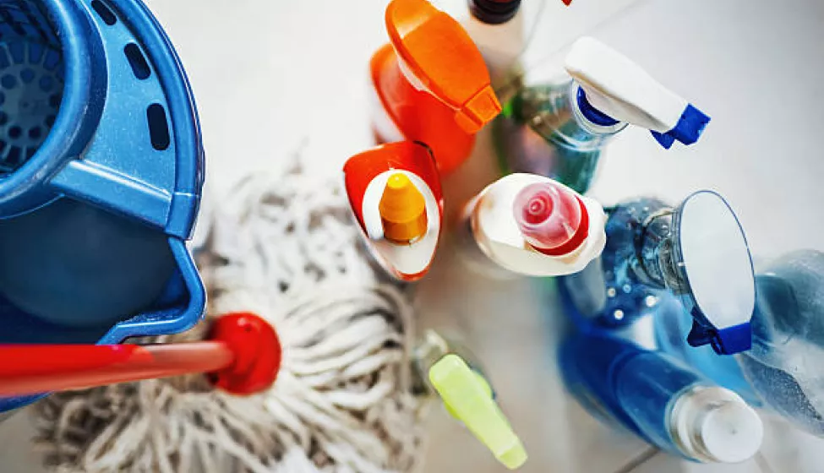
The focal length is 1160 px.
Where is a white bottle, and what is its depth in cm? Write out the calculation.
Position in the image: (531, 228)
Opposite edges: (458, 230), (603, 228)
Apparent size = √((603 - 458)² + (230 - 228)²) = 145 px
Actual size ≈ 9.0 cm
Distance from the camera = focal length × actual size / apparent size = 1160 × 9.0 / 145 = 72.0 cm
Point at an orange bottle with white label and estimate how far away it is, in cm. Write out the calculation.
Position in the image: (397, 205)
Opposite edges: (385, 144), (412, 279)
Apparent size = √((412 - 385)² + (279 - 144)²) = 138 px
Actual size ≈ 8.7 cm
Distance from the camera = focal length × actual size / apparent size = 1160 × 8.7 / 138 = 73.1 cm
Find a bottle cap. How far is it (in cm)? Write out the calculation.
Position in the image: (630, 95)
Opposite edges: (567, 57), (699, 135)
Apparent size = √((699 - 567)² + (135 - 57)²) = 153 px
Actual size ≈ 8.8 cm
Distance from the camera = focal length × actual size / apparent size = 1160 × 8.8 / 153 = 66.7 cm
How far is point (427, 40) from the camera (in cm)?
71.1
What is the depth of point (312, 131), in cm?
87.1
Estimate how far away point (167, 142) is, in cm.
68.3
